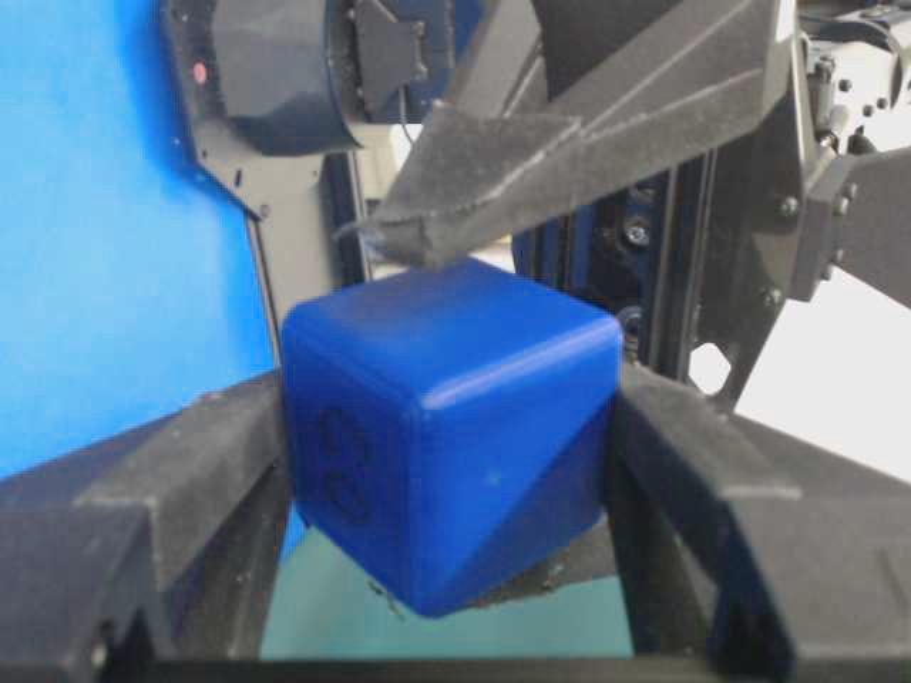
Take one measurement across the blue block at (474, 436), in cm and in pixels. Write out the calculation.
Physical size ~ 4.8 cm
Edge pixels: (292, 454), (607, 423)
Size in pixels = sqrt((607 - 292)**2 + (454 - 423)**2) = 317 px
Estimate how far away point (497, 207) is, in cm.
12.5
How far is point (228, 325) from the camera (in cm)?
60.0
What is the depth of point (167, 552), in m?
0.095
